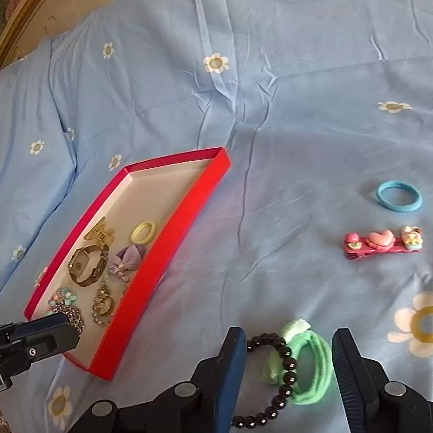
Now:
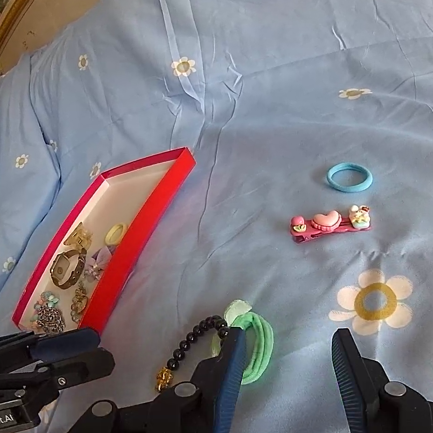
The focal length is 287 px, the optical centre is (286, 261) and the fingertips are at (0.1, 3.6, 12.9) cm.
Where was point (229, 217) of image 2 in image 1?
[272, 226]
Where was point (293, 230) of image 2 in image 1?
[348, 247]
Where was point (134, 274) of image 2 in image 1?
[166, 278]
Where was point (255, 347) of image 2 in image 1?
[316, 367]
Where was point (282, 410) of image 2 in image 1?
[345, 431]
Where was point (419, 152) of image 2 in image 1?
out of view
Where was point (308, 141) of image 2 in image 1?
[352, 153]
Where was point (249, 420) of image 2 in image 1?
out of view
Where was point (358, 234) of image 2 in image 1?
[410, 255]
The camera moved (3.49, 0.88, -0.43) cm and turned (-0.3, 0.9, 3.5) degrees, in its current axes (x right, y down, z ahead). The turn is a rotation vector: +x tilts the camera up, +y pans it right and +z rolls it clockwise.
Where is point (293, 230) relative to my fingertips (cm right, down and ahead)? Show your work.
Match in image 1: (348, 247)
Lens distortion: small
With the camera's turn undone = (348, 247) rotated by (0.3, -0.9, -3.5) degrees = (342, 242)
Disparity in x = 342 − 293 = 49 px
Pixels from centre = 342 − 286 = 56 px
Depth = (focal length × move right − pixels from centre × move ahead) ÷ disparity = (287 × 3.49 − 56 × (-0.43)) ÷ 49 = (1001.63 − (-24.08)) ÷ 49 = 1025.71 ÷ 49 = 20.9 cm
Right of the camera = (x − centre x) × depth ÷ focal length = (293 − 286) × 20.9 ÷ 287 = 0.5 cm
Down from the camera = (y − centre y) × depth ÷ focal length = (230 − 261) × 20.9 ÷ 287 = -2.3 cm
Offset = (right, down, depth) − fingertips = (0.5, -2.3, 20.9) − (0.1, 3.6, 12.9) = (0.4, -5.9, 8.0) cm
Between the fingers? no
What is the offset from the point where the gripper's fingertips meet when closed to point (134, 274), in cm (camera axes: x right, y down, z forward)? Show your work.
Match in image 1: (166, 278)
Lens distortion: too large to triangulate
Depth ≈ 25.7 cm
Right of the camera ≈ -15.0 cm
Down from the camera ≈ 1.3 cm
Offset = (right, down, depth) − fingertips = (-15.0, 1.3, 25.7) − (0.1, 3.6, 12.9) = (-15.1, -2.3, 12.8) cm
Between the fingers? no
